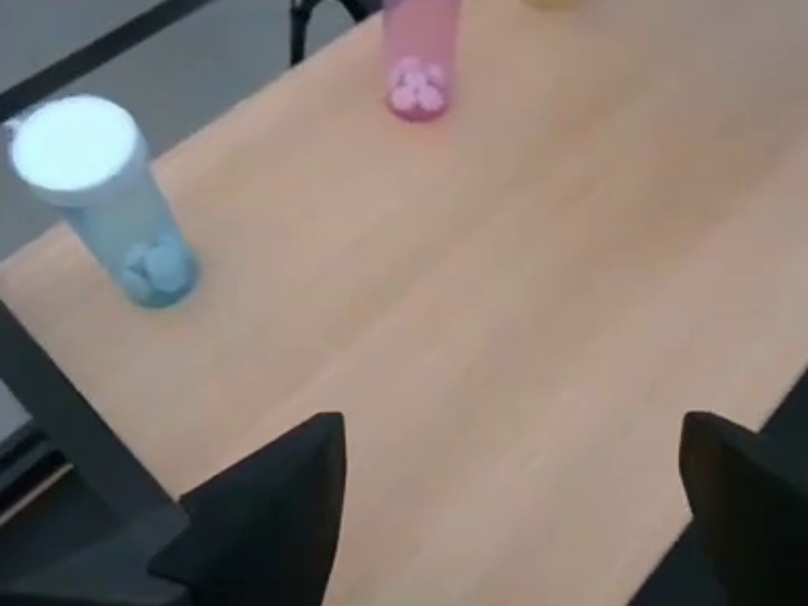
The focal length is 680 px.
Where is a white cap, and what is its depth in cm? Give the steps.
Position in the image: (78, 142)
Opposite edges: (14, 171), (139, 130)
Size in pixels = √((139 - 14)² + (171 - 130)²) = 132 px
Physical size ≈ 2.7 cm
Depth = focal length · physical size / size in pixels = 680 · 2.7 / 132 = 13.9 cm
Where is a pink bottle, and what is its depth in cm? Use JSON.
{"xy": [419, 73], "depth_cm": 21.7}
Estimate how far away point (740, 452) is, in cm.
8.6
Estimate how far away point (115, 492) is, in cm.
14.6
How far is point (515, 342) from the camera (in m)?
0.201
